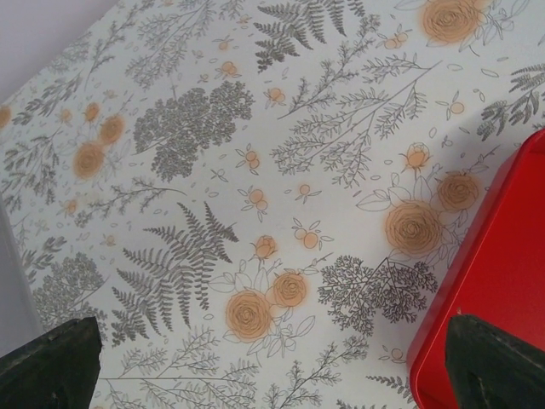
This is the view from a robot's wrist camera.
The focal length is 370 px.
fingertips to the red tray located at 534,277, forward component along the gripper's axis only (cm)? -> About 12.9 cm.
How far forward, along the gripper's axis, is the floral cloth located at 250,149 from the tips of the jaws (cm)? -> Approx. 24.7 cm.
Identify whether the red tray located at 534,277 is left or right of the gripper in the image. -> I'm going with right.
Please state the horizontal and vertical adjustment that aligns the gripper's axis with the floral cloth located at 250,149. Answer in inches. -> Go 0.7 in to the left and 0.9 in down.
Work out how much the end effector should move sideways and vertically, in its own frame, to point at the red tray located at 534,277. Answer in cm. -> To center the red tray located at 534,277 on the tool axis, the gripper moves 17.6 cm to the right and 7.5 cm down.
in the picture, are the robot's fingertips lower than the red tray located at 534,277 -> Yes.
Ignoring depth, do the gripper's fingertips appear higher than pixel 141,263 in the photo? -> No.
